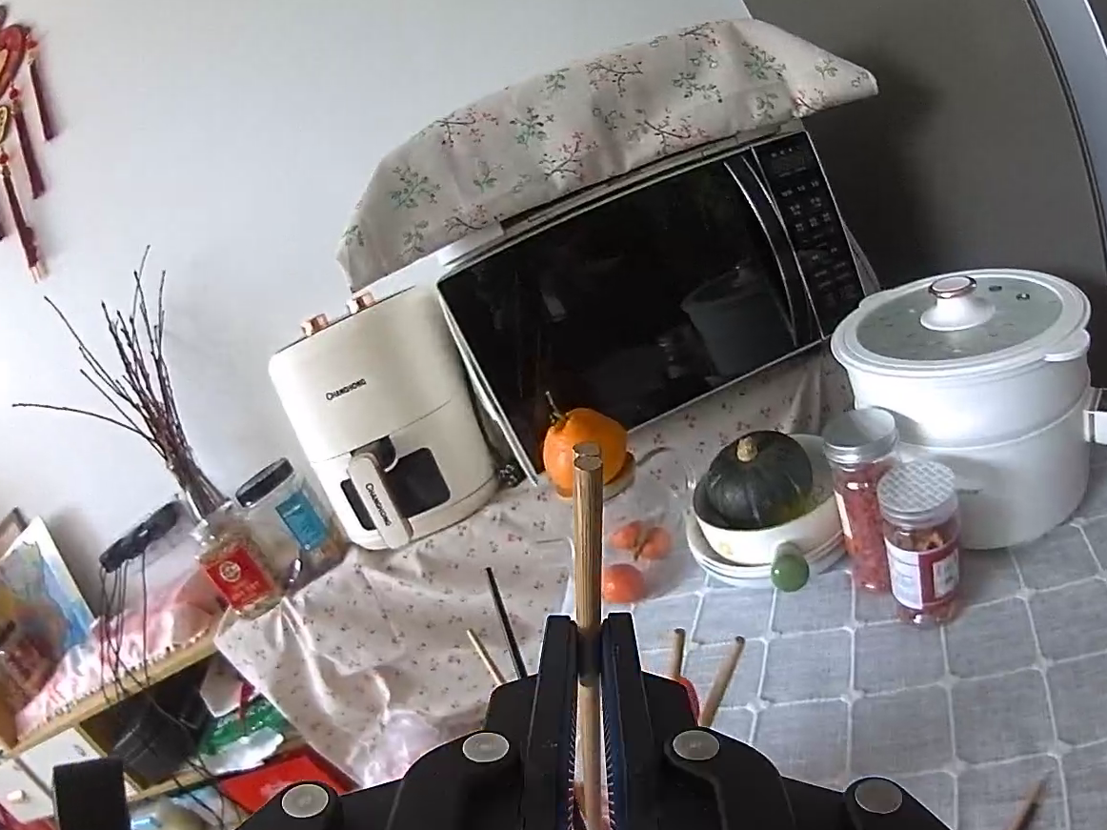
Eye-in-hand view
Question: If a laser pointer's dot moved from the long handle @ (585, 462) to the squash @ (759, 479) on a screen displaying this picture, would it travel left or right?
Answer: right

Question: To list the long handle after the squash when naming things across the image from one edge to the other, which edge, left or right, do you begin at?
Answer: right

Question: If a ripple spread out evenly in all directions from the camera, which object would it pass second, the squash or the long handle?
Answer: the squash

